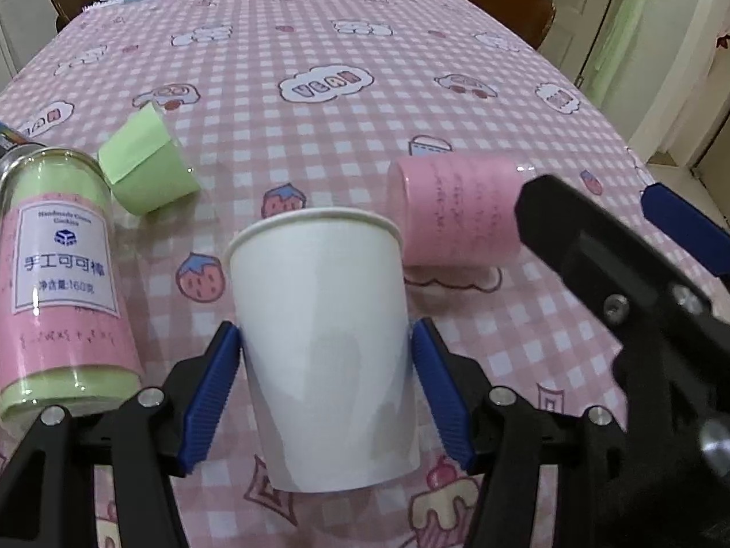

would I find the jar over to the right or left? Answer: Left
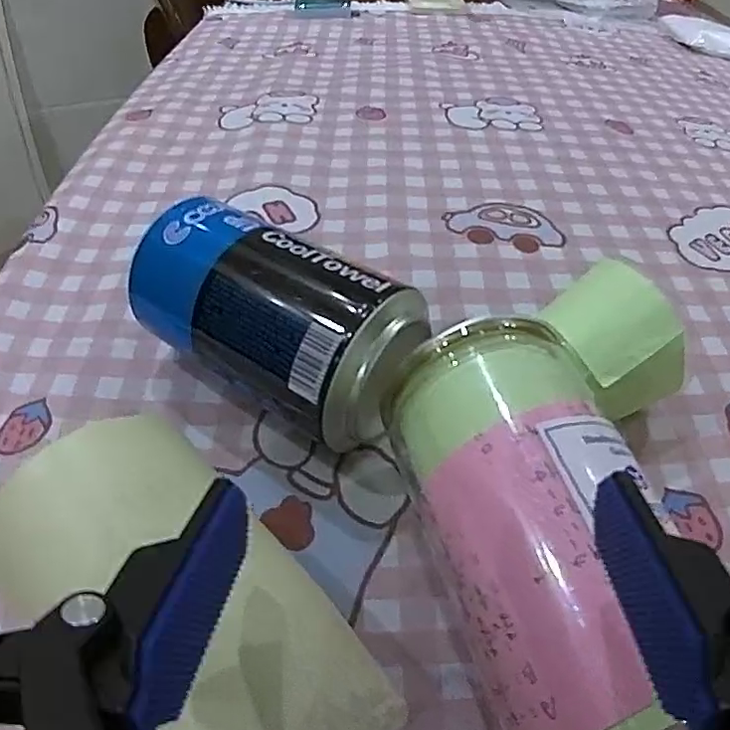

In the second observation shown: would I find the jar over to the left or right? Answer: Right
